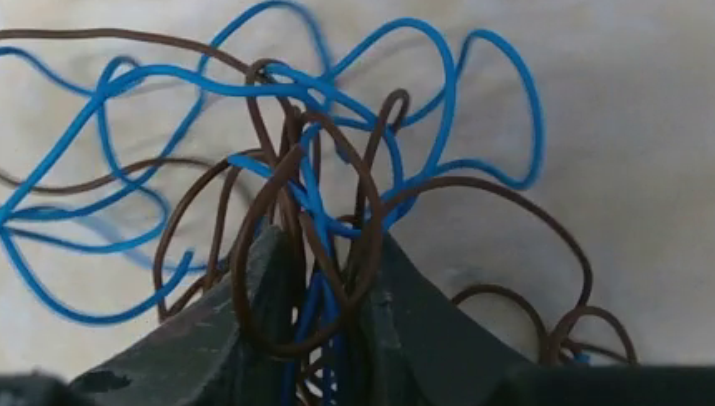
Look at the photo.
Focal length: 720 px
Input: Depth to the point at <705, 350>, please. I need it in inches.
Output: Around 6.4 inches.
Input: Which is nearest the camera out of the point at <323, 273> and the point at <180, 208>?
Output: The point at <323, 273>.
Input: How far away from the viewer does the point at <188, 158> sit? I need it in inches.
Output: Around 6.8 inches.
Input: What's the extra depth of the point at <419, 192> beyond the point at <409, 376>? I need it in inches.
Output: Around 3.4 inches.
